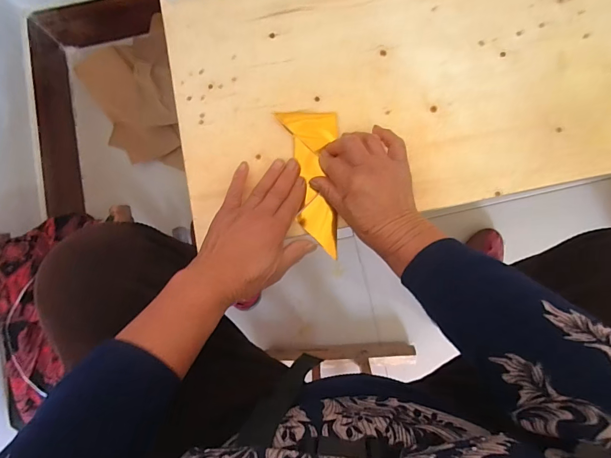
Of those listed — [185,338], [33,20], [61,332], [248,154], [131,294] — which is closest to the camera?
[185,338]

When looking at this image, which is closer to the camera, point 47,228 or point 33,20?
point 47,228

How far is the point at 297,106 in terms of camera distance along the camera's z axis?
440 millimetres

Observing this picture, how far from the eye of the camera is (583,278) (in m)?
0.41

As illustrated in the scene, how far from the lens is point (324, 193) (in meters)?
0.41

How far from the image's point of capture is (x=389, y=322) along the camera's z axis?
0.78 meters

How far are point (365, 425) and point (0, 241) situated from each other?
2.042 ft

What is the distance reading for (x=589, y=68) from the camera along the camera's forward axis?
43.4cm

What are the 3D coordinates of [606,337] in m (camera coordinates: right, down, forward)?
(0.202, 0.073, 0.246)

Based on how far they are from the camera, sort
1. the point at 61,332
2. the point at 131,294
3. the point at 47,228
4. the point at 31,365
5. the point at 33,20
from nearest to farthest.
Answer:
the point at 61,332 < the point at 131,294 < the point at 31,365 < the point at 47,228 < the point at 33,20

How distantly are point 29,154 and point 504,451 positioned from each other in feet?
2.91

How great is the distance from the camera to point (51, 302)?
34.7cm

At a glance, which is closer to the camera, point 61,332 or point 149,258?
point 61,332

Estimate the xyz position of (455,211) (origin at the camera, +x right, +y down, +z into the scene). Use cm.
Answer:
(32.7, -3.9, 80.1)

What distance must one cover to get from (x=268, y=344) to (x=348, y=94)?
562 millimetres

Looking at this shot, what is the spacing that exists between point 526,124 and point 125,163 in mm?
805

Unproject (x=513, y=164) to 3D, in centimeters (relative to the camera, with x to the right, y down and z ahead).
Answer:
(23.7, -7.3, 41.8)

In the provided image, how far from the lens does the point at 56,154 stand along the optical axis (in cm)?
81.1

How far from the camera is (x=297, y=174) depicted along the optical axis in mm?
417

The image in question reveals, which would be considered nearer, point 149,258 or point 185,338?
point 185,338

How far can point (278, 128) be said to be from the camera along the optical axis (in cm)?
43.7

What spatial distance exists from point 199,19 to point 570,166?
1.572 feet

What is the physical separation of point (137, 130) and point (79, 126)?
160 millimetres
